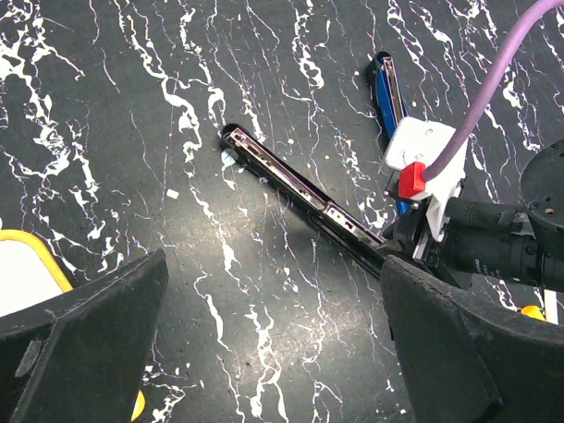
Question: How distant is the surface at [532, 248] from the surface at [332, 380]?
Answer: Around 259 mm

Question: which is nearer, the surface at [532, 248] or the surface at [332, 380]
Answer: The surface at [532, 248]

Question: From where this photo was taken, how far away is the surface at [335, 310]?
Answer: Around 420 mm

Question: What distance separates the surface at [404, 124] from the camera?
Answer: Around 245 mm

